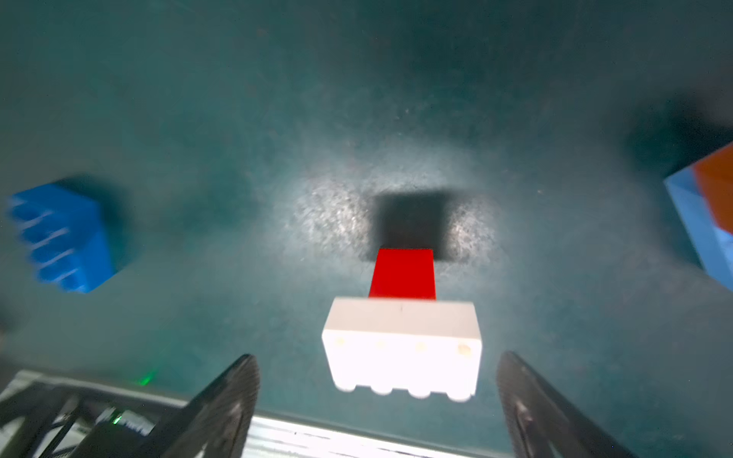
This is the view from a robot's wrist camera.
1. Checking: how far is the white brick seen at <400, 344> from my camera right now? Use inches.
Somewhere near 4.2 in.
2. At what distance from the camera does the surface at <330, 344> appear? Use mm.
I'd estimate 112 mm.
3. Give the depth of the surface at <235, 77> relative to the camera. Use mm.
Roughly 124 mm.
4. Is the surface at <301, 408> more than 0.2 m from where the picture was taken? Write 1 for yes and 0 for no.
1
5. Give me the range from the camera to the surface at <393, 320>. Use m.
Estimated at 0.111 m.
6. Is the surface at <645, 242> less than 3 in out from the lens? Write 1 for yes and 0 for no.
0
